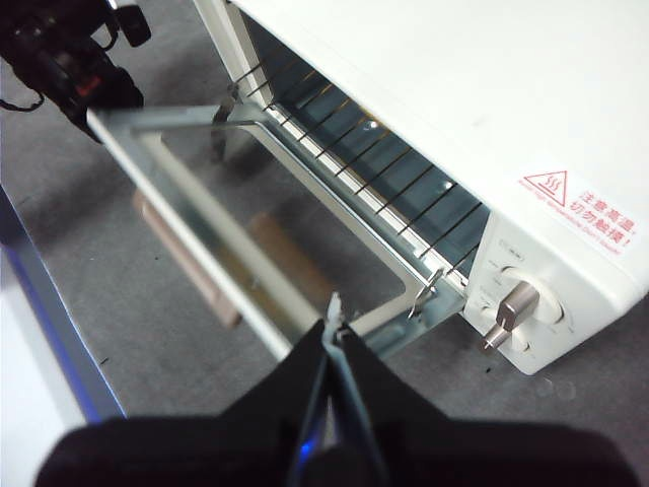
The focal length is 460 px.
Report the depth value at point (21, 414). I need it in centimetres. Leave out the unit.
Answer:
41.1
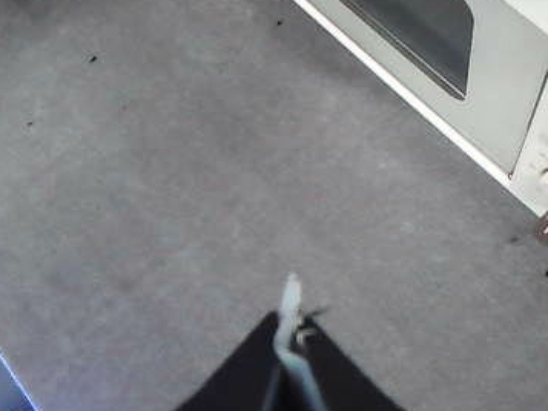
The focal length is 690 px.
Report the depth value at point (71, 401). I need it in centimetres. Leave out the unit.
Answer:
39.0
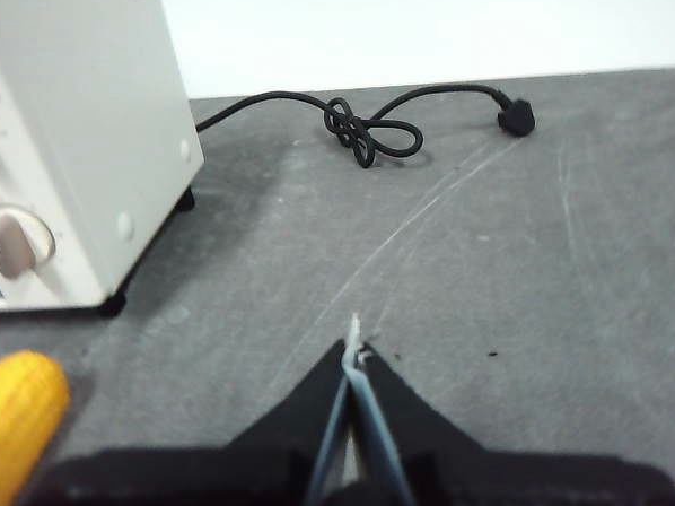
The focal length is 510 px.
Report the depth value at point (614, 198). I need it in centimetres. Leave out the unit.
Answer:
39.6
